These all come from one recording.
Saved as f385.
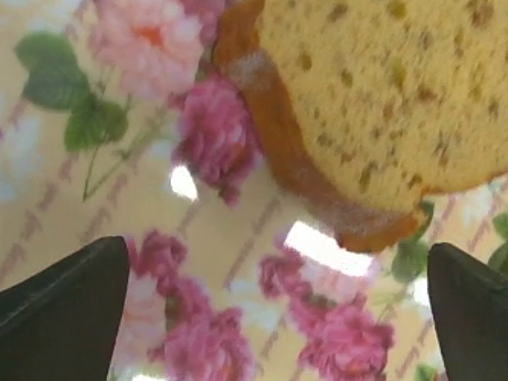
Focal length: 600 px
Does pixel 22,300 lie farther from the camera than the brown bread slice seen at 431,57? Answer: no
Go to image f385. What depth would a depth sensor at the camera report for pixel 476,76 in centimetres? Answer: 17.6 cm
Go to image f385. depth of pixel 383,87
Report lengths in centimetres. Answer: 16.6 cm
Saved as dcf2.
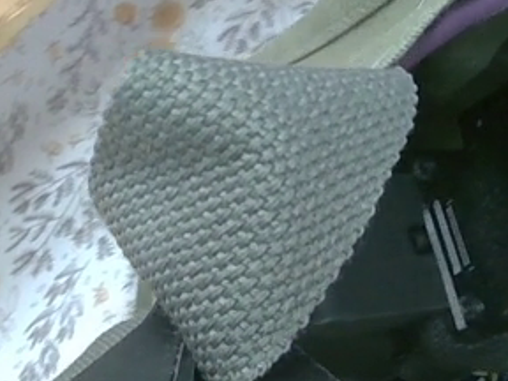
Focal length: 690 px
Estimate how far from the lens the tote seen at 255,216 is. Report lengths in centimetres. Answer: 9.1 cm
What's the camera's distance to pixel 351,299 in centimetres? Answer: 15.8 cm
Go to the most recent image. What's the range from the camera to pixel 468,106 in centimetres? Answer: 18.5 cm
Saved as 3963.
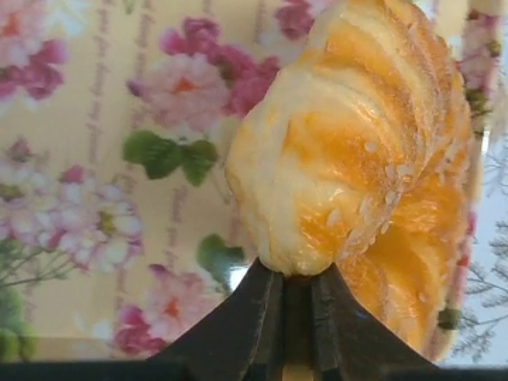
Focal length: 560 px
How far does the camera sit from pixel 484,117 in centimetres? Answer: 24.5 cm
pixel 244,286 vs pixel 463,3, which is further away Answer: pixel 463,3
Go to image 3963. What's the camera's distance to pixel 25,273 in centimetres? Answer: 22.8 cm
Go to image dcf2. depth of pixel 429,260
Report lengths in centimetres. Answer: 17.6 cm
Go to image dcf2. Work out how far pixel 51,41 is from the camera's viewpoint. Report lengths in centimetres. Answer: 57.9 cm
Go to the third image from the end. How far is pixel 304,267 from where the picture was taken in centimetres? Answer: 19.4 cm
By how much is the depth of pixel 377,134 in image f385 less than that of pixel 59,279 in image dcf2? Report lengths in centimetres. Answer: 34.1 cm
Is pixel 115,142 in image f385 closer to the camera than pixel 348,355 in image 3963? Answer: no
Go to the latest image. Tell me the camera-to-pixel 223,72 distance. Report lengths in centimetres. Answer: 22.6 cm
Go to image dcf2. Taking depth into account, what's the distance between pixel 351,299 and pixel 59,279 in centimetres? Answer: 39.0 cm
